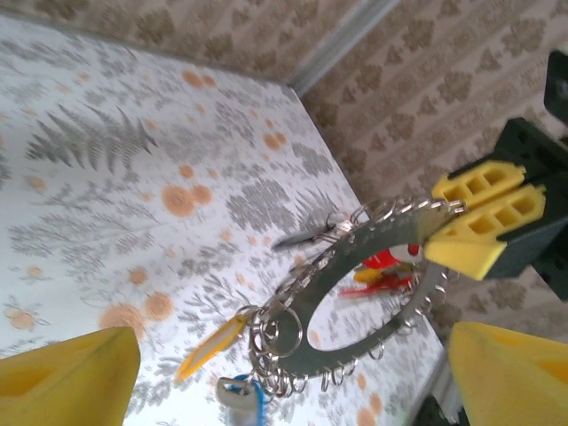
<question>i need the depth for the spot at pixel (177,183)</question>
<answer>463 millimetres</answer>
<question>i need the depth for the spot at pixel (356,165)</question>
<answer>866 millimetres</answer>
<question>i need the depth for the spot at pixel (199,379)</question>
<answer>350 millimetres</answer>
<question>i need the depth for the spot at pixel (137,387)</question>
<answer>309 millimetres</answer>
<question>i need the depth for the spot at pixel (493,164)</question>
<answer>199 millimetres</answer>
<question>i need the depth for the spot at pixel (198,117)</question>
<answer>561 millimetres</answer>
